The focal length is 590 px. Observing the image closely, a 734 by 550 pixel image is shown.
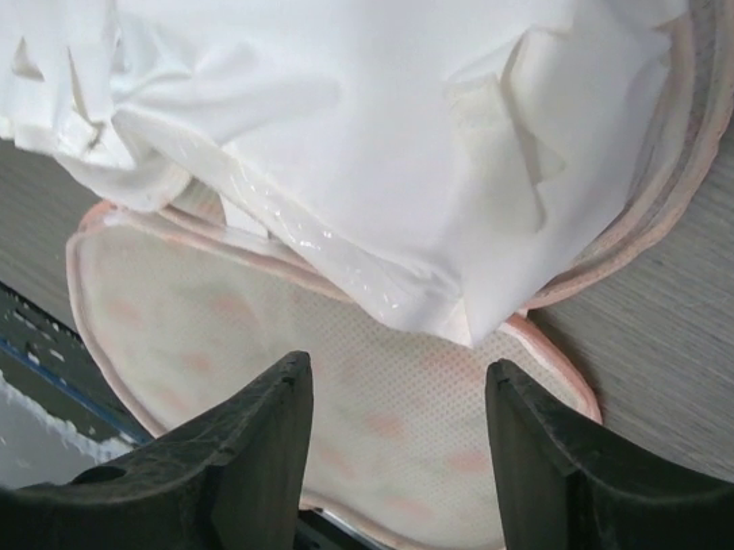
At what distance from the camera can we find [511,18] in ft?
0.467

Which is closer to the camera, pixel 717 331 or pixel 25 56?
pixel 717 331

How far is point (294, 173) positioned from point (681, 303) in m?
0.144

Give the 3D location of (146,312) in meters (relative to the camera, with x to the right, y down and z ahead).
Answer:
(-0.123, 0.022, 0.338)

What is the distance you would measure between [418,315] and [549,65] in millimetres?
96

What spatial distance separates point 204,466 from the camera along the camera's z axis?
3.08 inches

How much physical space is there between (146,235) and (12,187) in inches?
4.60

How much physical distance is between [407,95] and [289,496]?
11.0cm

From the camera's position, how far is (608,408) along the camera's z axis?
236 millimetres

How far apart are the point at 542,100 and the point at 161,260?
0.727ft

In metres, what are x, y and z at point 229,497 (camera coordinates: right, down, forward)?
(-0.019, 0.030, 0.079)

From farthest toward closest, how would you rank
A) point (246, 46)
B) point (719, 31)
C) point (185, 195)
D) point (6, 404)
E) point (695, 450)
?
point (6, 404)
point (185, 195)
point (695, 450)
point (246, 46)
point (719, 31)

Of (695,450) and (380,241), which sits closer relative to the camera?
(380,241)

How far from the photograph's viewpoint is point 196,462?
0.264 feet

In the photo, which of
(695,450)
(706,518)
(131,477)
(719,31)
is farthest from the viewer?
(695,450)

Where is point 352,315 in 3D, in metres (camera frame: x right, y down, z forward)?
(-0.006, 0.019, 0.277)

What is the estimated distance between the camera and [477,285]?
18.8cm

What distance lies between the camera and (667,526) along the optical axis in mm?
45

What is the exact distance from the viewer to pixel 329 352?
296 millimetres

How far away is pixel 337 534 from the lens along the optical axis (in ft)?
1.217

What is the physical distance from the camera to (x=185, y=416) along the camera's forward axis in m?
0.381

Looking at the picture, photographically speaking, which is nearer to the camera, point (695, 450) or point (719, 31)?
point (719, 31)

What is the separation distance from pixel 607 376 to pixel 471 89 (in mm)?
137
